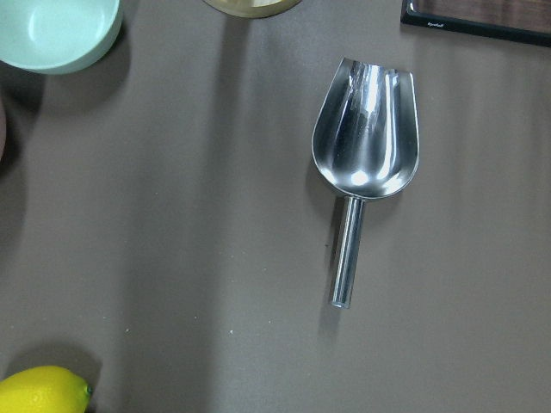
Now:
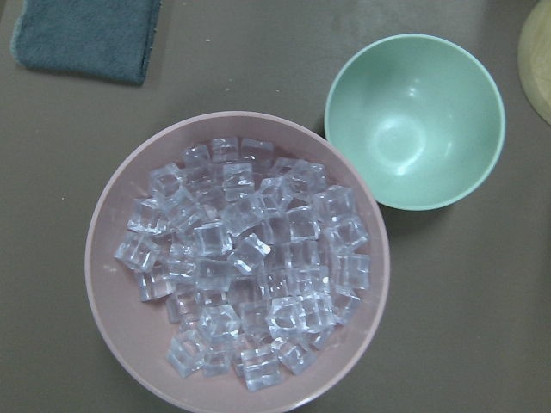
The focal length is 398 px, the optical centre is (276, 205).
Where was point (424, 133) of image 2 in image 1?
[90, 17]
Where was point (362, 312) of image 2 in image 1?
out of view
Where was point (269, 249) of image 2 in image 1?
out of view
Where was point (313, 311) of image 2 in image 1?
out of view
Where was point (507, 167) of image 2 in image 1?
[170, 40]
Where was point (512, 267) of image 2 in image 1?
[181, 125]
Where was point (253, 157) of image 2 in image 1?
out of view
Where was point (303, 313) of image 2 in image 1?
out of view
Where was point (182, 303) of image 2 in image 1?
out of view
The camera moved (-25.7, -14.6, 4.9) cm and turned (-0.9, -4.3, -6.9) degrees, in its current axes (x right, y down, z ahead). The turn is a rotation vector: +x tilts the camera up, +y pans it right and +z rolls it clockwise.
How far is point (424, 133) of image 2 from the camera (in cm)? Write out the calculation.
Match in image 1: (90, 17)
Lens distortion: small
Without the rotation = (90, 17) rotated by (0.9, 4.3, 6.9) degrees = (147, -4)
Disparity in x = 147 - 424 = -277 px
Pixels from centre = 147 - 276 = -129 px
Depth = (focal length * move right - pixels from centre * move ahead) / disparity = (398 * (-25.7) - (-129) * 4.9) / (-277) = (-10228.6 - (-632.1)) / (-277) = -9596.5 / (-277) = 34.6 cm
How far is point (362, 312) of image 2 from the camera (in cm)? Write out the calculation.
Match in image 1: out of view, so can't triangulate
Estimated depth: about 27.0 cm
